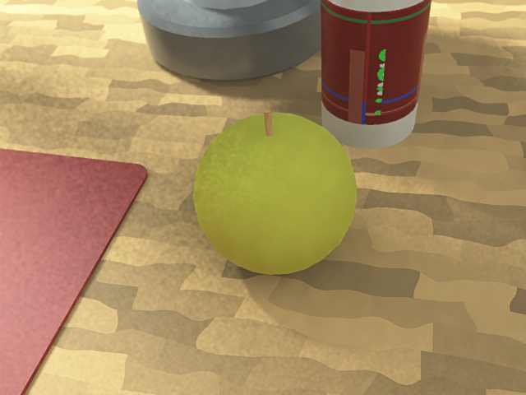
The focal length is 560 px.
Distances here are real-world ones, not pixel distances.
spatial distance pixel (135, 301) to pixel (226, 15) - 18 centimeters
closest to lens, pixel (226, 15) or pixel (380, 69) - pixel (380, 69)
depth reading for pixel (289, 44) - 32 centimeters
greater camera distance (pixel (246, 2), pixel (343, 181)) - pixel (246, 2)
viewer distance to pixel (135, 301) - 23 centimeters
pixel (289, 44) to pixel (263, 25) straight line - 2 centimeters
